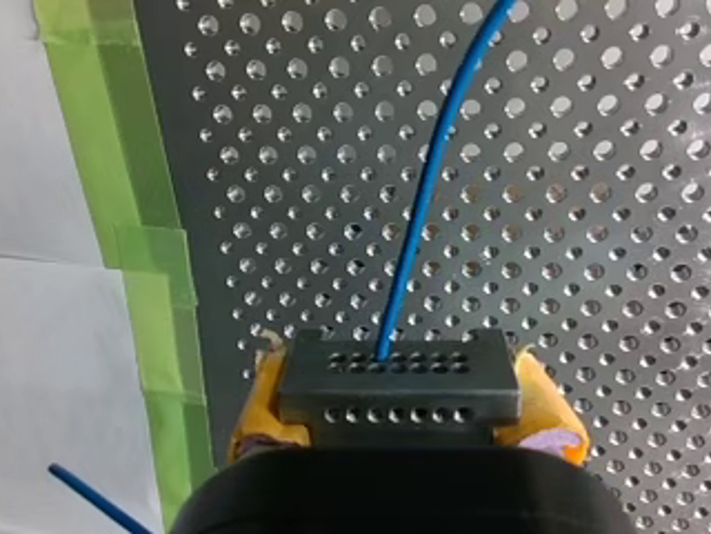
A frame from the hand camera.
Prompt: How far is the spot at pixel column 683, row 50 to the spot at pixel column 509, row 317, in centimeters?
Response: 15 centimeters

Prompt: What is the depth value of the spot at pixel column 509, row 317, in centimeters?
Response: 35 centimeters

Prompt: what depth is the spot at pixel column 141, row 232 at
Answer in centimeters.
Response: 37 centimeters

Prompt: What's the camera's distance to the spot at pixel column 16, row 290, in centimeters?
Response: 40 centimeters

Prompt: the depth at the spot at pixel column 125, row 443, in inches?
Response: 17 inches

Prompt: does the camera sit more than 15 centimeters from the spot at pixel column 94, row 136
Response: Yes

